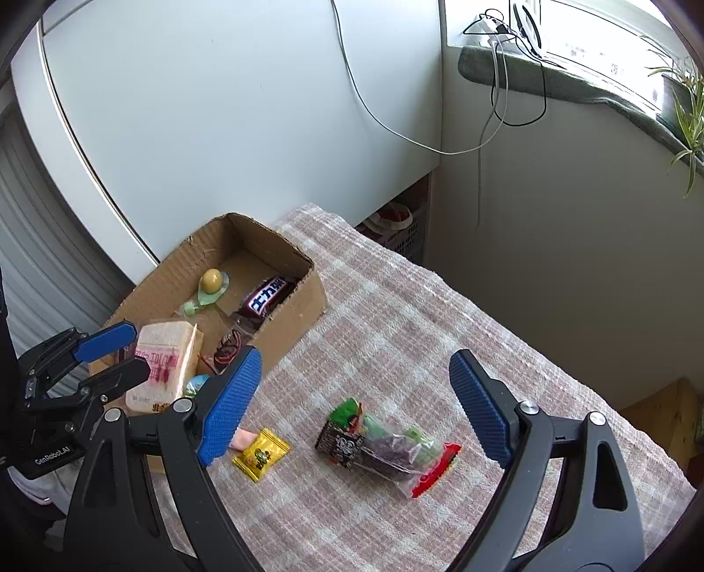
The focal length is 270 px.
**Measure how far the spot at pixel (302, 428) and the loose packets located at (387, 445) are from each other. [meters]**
0.078m.

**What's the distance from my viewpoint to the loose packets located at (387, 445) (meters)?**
0.160m.

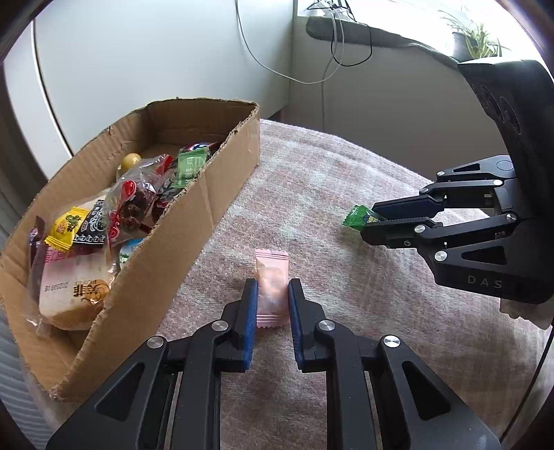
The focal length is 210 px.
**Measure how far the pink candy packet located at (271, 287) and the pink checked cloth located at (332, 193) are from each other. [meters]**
0.108m.

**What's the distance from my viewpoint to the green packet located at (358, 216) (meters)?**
0.155m.

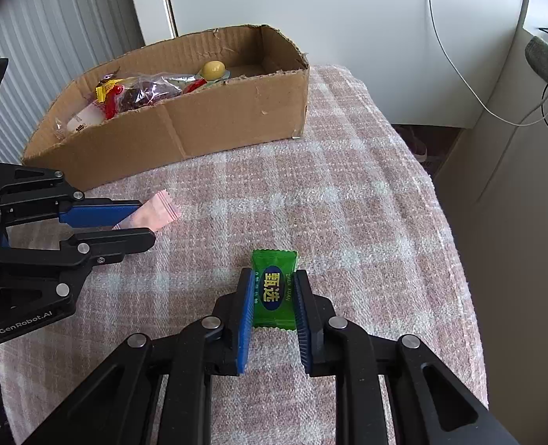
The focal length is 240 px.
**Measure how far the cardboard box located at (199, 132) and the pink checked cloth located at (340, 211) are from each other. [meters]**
0.113m.

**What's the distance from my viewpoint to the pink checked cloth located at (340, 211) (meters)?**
0.156m.

